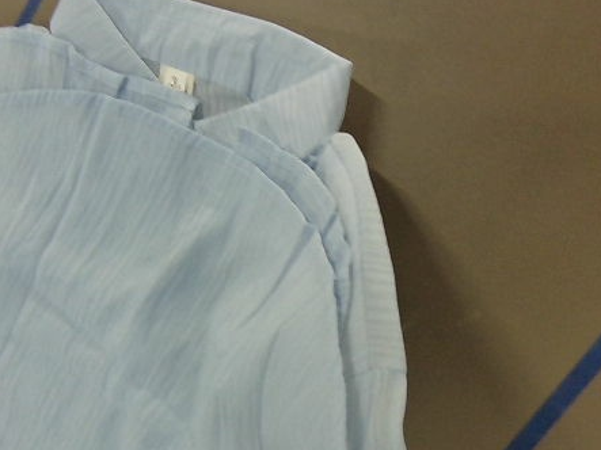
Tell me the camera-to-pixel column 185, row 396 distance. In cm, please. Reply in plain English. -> Pixel column 185, row 396 lies at roughly 37.6 centimeters from the camera.
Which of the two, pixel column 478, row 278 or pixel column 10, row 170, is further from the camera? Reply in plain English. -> Of pixel column 478, row 278 and pixel column 10, row 170, the more remote from the camera is pixel column 10, row 170.
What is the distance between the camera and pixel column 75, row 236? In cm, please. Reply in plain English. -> The z-distance from the camera to pixel column 75, row 236 is 40.3 centimeters.
